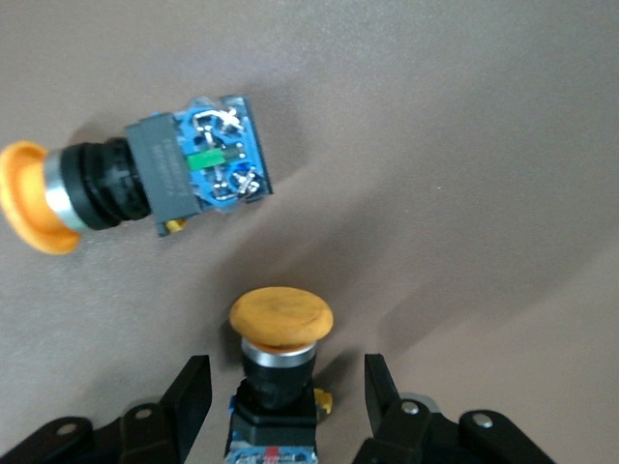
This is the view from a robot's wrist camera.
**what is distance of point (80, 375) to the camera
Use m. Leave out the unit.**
0.16

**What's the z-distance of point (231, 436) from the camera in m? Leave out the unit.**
0.14

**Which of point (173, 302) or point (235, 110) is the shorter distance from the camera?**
point (235, 110)

